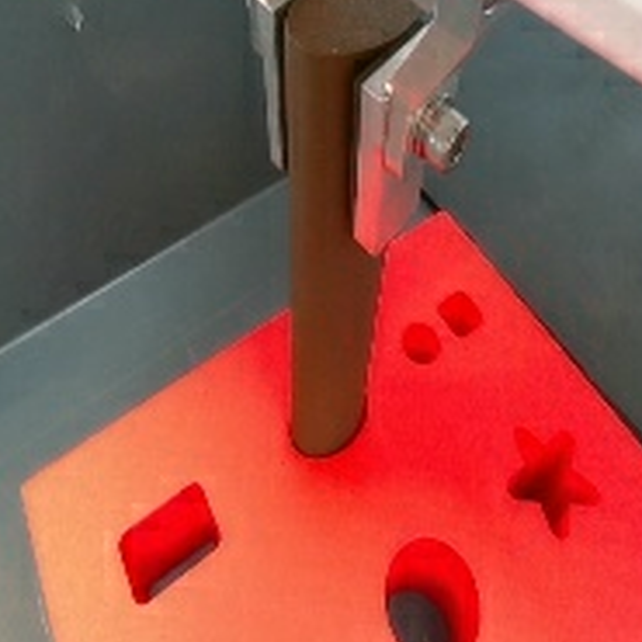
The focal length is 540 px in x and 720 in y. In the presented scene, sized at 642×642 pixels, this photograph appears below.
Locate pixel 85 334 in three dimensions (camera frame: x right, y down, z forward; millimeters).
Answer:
(-139, 6, 317)

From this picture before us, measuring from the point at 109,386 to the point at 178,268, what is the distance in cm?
7.1

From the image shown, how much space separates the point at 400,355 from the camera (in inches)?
10.05

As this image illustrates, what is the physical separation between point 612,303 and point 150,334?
0.260 metres

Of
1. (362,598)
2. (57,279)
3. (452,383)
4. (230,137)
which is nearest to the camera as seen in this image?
(362,598)

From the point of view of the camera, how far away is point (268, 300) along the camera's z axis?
0.331 metres

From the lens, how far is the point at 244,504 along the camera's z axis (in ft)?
0.724

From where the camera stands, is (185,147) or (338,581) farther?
(185,147)

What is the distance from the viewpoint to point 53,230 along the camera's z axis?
30.2cm

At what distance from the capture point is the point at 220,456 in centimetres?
23.1

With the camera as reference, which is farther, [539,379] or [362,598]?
[539,379]

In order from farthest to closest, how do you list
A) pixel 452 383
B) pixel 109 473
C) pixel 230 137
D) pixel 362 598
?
1. pixel 230 137
2. pixel 452 383
3. pixel 109 473
4. pixel 362 598

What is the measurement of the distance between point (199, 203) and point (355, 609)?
0.220 m

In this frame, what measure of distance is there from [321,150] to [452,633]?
0.559ft

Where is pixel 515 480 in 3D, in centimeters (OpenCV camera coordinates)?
(8.2, 5.1, 23.2)

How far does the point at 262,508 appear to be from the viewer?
22.1 centimetres

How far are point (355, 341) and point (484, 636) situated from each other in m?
0.095

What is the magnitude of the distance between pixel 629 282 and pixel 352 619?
20.3cm

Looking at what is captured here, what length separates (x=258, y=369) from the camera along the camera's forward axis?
25.1 centimetres

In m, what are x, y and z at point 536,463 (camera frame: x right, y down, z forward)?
(0.094, 0.046, 0.239)

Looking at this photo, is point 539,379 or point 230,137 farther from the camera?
point 230,137

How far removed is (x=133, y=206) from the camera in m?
0.324

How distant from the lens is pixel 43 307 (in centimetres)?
31.6
